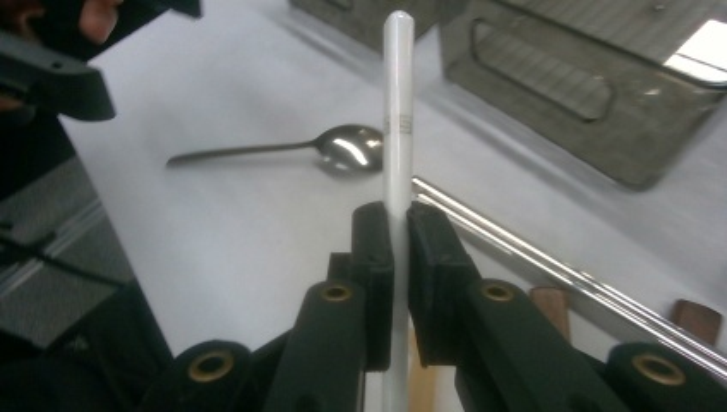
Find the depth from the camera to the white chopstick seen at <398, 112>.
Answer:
Its depth is about 8.5 cm.
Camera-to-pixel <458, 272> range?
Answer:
Close to 7.3 cm.
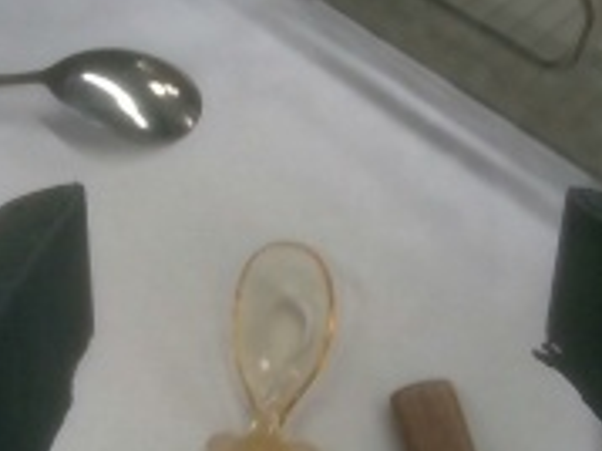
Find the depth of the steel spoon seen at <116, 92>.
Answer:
Its depth is about 24.0 cm.
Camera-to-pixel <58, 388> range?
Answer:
Close to 8.6 cm.
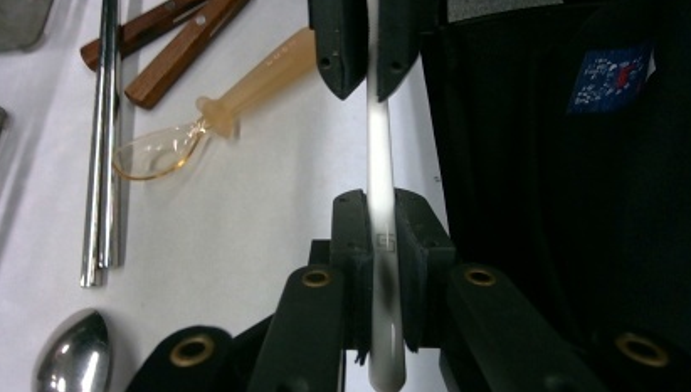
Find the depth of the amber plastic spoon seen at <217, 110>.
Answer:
Its depth is about 18.8 cm.
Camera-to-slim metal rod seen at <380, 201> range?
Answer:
Close to 10.0 cm.
